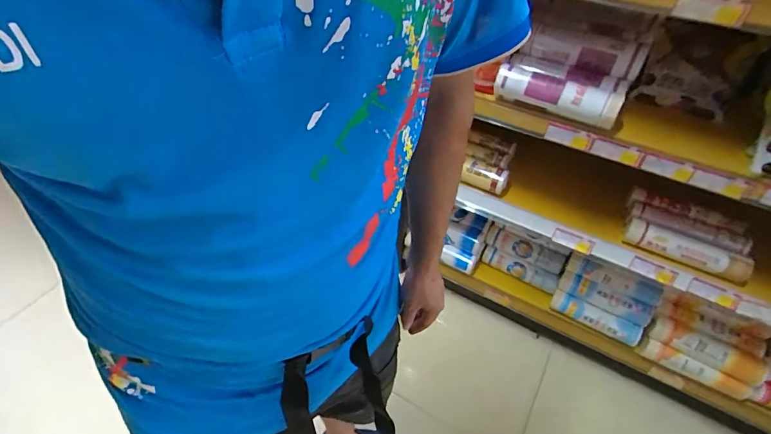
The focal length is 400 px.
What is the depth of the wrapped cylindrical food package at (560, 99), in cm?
81.5
